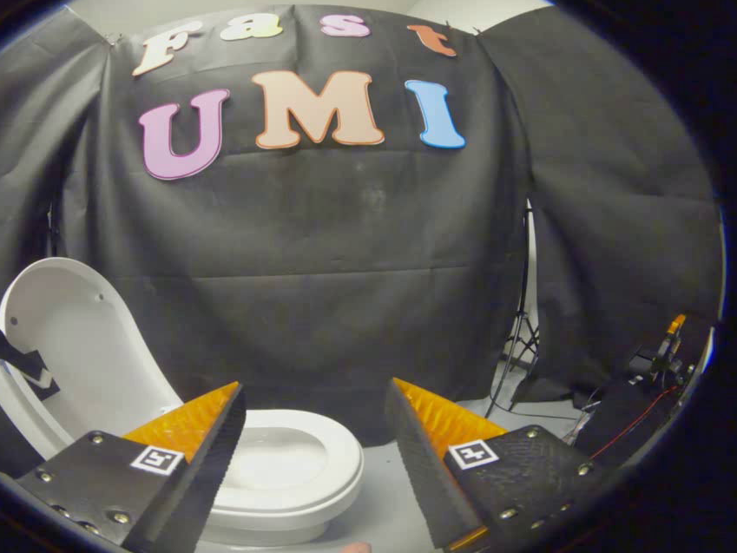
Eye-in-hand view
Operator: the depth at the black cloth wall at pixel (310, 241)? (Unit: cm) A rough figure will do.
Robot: 70 centimeters
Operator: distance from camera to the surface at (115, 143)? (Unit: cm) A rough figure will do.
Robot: 53 centimeters
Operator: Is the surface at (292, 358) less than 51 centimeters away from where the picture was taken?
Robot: no
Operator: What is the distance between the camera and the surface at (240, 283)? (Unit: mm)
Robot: 675 millimeters
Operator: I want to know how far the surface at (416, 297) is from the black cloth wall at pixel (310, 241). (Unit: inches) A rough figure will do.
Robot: 13 inches
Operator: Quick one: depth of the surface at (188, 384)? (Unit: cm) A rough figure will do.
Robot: 68 centimeters
